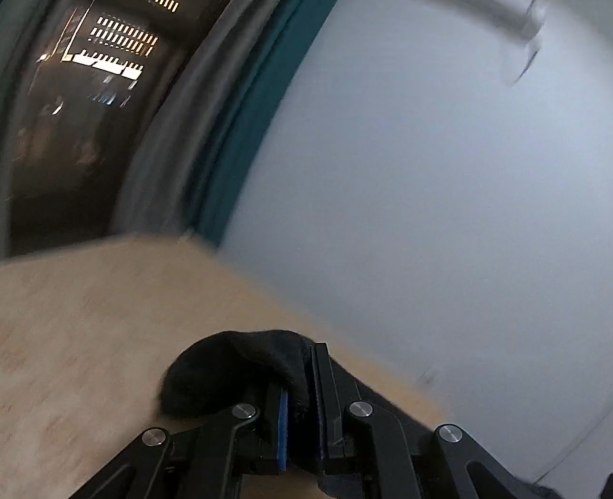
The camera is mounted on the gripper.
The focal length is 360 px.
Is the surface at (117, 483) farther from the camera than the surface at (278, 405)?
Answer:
no
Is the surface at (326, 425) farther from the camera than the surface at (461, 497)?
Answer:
yes
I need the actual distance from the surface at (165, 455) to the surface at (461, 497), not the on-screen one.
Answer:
5.9 centimeters
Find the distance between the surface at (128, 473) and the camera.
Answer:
5.4 centimeters
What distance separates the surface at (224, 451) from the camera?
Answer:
5.9 centimeters
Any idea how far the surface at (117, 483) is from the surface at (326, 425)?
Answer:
4.9 centimeters
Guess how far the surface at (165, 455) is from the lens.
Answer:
6.0 centimeters
